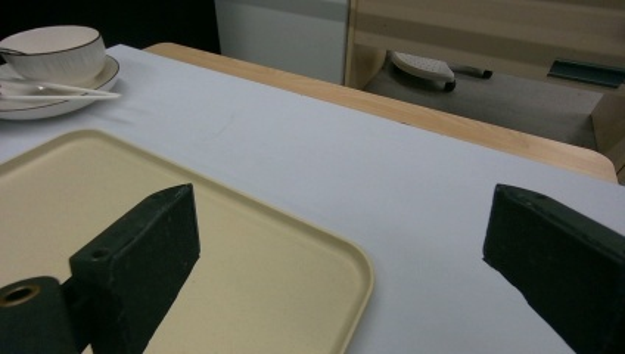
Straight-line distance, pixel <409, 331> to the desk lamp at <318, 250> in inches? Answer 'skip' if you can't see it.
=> skip
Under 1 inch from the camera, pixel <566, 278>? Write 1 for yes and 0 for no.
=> 0
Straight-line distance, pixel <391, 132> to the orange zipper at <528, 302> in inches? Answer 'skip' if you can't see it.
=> skip
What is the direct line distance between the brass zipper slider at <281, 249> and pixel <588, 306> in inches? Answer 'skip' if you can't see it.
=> skip
